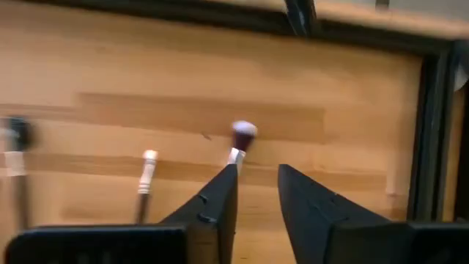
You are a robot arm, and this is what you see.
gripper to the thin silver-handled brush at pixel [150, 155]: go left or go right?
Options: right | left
left
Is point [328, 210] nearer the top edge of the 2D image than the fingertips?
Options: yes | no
no
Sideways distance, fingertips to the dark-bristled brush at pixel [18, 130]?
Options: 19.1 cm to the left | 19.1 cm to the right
19.1 cm to the left
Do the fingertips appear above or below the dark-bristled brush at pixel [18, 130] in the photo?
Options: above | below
below
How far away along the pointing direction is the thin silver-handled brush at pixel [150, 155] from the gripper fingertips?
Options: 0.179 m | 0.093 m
0.093 m
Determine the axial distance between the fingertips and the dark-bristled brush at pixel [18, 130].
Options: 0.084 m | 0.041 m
0.084 m
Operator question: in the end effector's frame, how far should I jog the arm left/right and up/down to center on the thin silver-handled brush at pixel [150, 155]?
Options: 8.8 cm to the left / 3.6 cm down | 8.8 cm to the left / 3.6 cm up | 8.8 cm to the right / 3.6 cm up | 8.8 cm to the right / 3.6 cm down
8.8 cm to the left / 3.6 cm down
